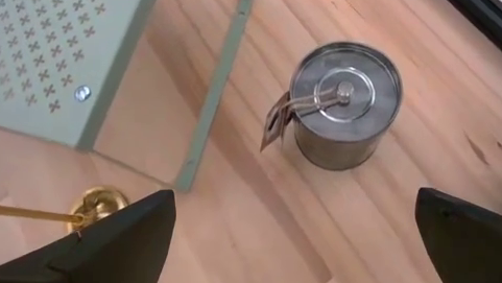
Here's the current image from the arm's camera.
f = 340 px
Prompt: If the silver can at (344, 104) were knocked straight sideways toward the closer of the photo's left and right edges, which edge would it head for, right or left?
Response: right

Prompt: If this photo were mirrored horizontally, on which side of the silver can at (344, 104) would the gripper appear, left or right?
Response: right

